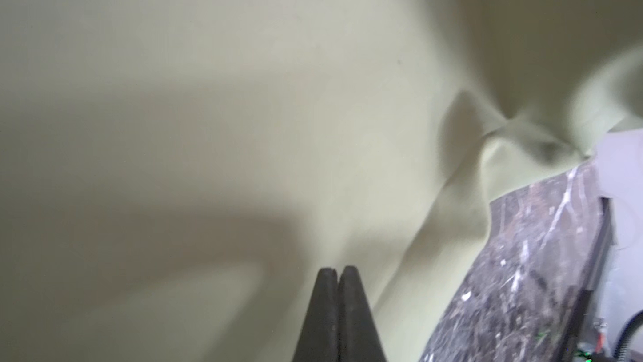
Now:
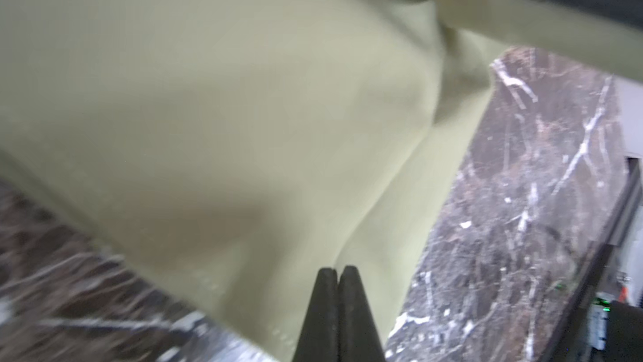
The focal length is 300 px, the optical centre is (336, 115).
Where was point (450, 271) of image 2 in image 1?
[451, 349]
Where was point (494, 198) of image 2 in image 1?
[492, 263]
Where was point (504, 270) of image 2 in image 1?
[498, 335]
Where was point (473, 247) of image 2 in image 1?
[472, 319]
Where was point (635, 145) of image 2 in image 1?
[607, 186]
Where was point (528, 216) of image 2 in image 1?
[520, 275]
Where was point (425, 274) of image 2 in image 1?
[429, 357]
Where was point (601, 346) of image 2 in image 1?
out of view
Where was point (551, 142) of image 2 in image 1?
[540, 196]
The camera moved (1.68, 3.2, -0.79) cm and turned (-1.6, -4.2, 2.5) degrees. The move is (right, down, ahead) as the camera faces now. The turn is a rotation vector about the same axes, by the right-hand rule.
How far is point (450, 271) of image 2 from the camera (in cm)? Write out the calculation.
Same point in image 1: (451, 349)
Lens distortion: small, but non-square pixels can throw off triangulation
Depth ≈ 18.2 cm
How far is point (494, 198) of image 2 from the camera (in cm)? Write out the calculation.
Same point in image 1: (492, 263)
Lens distortion: small, but non-square pixels can throw off triangulation
Depth ≈ 21.7 cm
